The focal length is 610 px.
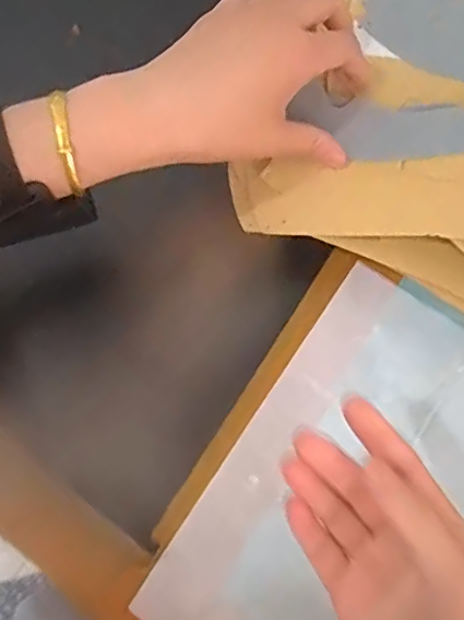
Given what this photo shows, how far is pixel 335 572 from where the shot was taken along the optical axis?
0.299 metres

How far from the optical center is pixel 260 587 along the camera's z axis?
36.7 centimetres

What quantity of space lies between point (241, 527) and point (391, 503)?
125 millimetres

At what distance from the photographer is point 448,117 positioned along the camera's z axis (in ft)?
1.149

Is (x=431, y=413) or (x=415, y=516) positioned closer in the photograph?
(x=415, y=516)

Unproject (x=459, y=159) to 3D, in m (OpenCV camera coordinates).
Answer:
(0.132, -0.088, 0.349)

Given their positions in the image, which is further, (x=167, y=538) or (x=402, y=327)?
(x=402, y=327)

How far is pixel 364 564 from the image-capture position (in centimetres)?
29.6

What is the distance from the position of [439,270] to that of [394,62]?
12.9cm

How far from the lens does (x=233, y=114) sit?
298 mm

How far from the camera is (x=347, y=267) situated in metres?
0.418

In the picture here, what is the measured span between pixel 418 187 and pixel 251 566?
0.245 meters

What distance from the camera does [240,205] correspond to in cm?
38.9

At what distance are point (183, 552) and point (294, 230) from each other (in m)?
0.205

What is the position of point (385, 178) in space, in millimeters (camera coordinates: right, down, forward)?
(93, -79, 361)

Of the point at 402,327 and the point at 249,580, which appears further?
the point at 402,327

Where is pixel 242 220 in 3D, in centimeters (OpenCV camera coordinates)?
(0.7, -5.9, 39.0)

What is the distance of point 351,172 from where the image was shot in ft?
1.201

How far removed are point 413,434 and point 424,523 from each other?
0.128 meters

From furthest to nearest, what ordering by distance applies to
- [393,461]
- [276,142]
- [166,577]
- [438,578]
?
[166,577]
[276,142]
[393,461]
[438,578]

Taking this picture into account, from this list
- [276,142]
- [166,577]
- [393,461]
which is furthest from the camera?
[166,577]

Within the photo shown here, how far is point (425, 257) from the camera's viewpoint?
367mm

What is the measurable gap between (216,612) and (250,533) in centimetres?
4.8
